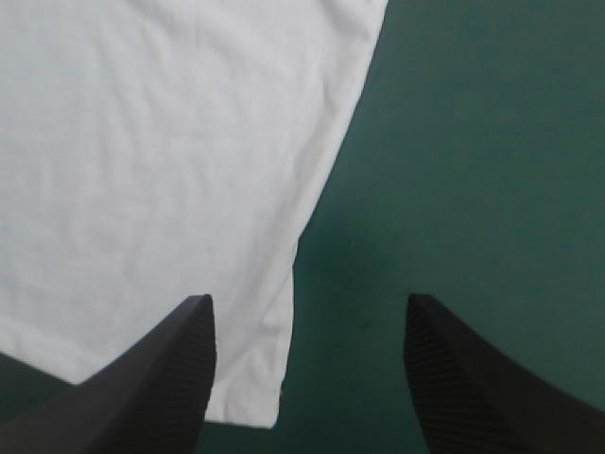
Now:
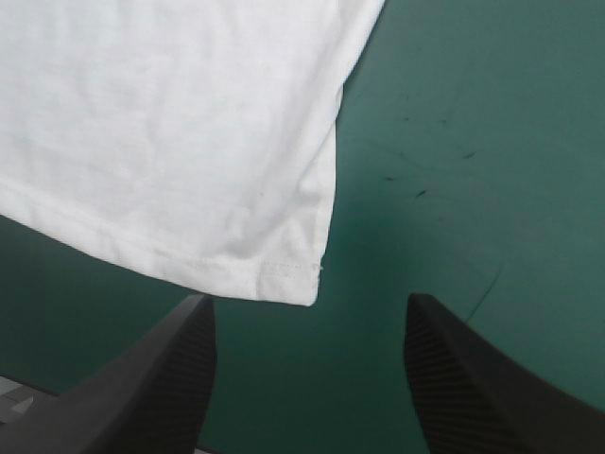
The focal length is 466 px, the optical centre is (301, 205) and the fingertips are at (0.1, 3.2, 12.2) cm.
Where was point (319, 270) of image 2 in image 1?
[279, 394]
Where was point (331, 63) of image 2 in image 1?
[288, 220]
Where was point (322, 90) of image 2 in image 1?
[281, 242]
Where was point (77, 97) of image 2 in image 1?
[61, 241]
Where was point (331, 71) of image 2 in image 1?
[288, 227]
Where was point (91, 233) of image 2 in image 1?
[72, 362]
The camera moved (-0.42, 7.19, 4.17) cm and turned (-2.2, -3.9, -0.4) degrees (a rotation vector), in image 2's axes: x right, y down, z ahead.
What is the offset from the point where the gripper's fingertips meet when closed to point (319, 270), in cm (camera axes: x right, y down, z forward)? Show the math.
Same point in image 1: (279, 394)
Lens distortion: small
Corrected for the turn = (279, 394) rotated by (2.2, 3.9, 0.4) degrees = (310, 373)
Parallax in y = 373 - 270 = 103 px
Pixels from centre = 373 - 205 = 168 px
Depth = (focal length * move down - pixels from centre * move ahead) / parallax = (466 * 7.19 - 168 * 4.17) / 103 = (3350.54 - 700.56) / 103 = 2649.98 / 103 = 25.7 cm
Right of the camera = (x - centre x) * depth / focal length = (319 - 301) * 25.7 / 466 = 1.0 cm
Down from the camera = (y - centre y) * depth / focal length = (270 - 205) * 25.7 / 466 = 3.6 cm
Offset = (right, down, depth) - fingertips = (1.0, 3.6, 25.7) - (0.1, 3.2, 12.2) = (0.9, 0.4, 13.5) cm
If I closed now, would that point be between the fingertips? no
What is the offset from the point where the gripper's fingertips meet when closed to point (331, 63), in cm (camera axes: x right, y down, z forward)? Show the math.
Same point in image 1: (288, 220)
Lens distortion: small
Corrected for the turn = (288, 220) rotated by (2.2, 3.9, 0.4) degrees = (320, 202)
Parallax in y = 202 - 63 = 139 px
Pixels from centre = 202 - 205 = -3 px
Depth = (focal length * move down - pixels from centre * move ahead) / parallax = (466 * 7.19 - (-3) * 4.17) / 139 = (3350.54 - (-12.51)) / 139 = 3363.05 / 139 = 24.2 cm
Right of the camera = (x - centre x) * depth / focal length = (331 - 301) * 24.2 / 466 = 1.6 cm
Down from the camera = (y - centre y) * depth / focal length = (63 - 205) * 24.2 / 466 = -7.4 cm
Offset = (right, down, depth) - fingertips = (1.6, -7.4, 24.2) - (0.1, 3.2, 12.2) = (1.5, -10.6, 12.0) cm
If I closed now, would that point be between the fingertips? no
